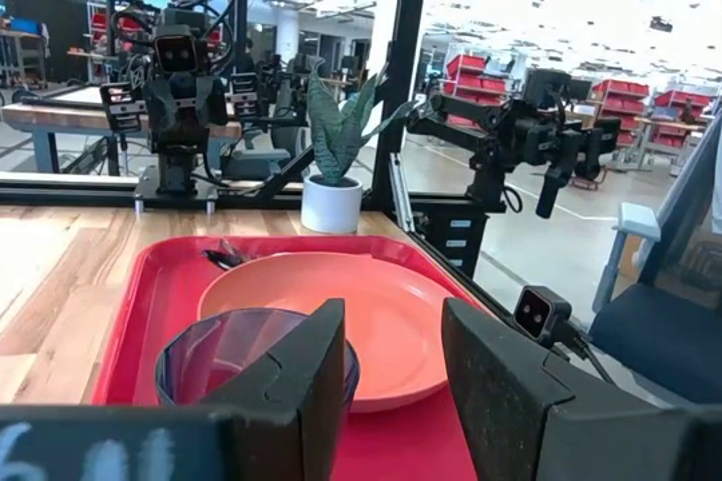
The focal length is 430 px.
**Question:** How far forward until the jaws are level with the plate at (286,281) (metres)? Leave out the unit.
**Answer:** 0.347

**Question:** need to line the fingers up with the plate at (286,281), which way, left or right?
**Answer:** left

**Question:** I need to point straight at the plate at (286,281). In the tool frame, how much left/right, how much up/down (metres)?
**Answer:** 0.094 to the left, 0.150 down

